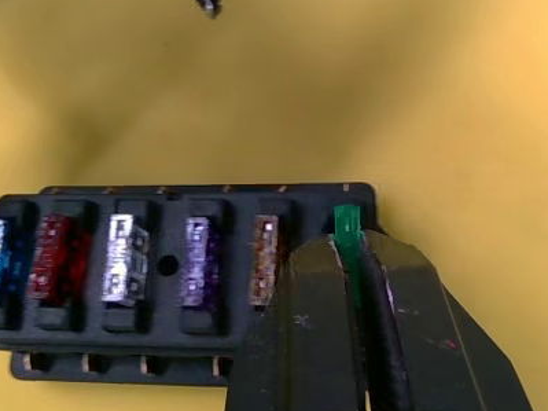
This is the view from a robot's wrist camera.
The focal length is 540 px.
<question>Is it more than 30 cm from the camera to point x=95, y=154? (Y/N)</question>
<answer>N</answer>
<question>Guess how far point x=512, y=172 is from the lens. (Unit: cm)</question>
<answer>14 cm</answer>
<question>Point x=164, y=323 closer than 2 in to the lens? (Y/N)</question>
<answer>N</answer>
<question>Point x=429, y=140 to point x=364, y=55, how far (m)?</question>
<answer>0.03 m</answer>
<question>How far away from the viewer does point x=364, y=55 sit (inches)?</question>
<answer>6 in</answer>
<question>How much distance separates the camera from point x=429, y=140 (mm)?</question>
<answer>147 mm</answer>
